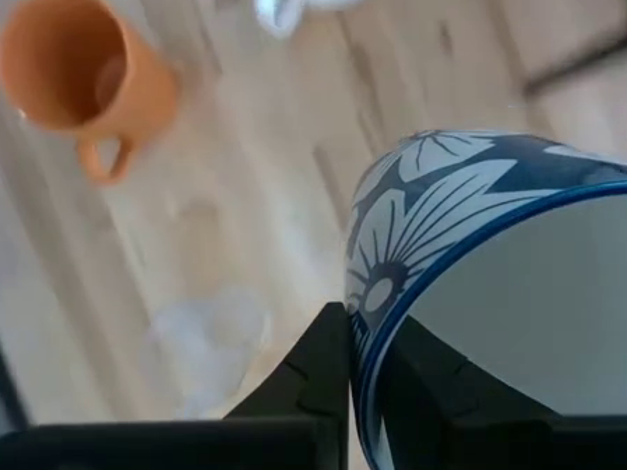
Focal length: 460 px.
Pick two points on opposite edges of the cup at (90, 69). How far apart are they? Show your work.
True size: about 8.5 cm
Edges: (38, 124), (130, 28)
Size in the image = sqrt((130 - 38)^2 + (124 - 28)^2) = 133 px
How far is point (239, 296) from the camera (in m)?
0.374
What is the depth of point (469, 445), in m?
0.054
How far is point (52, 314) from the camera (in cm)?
38.8
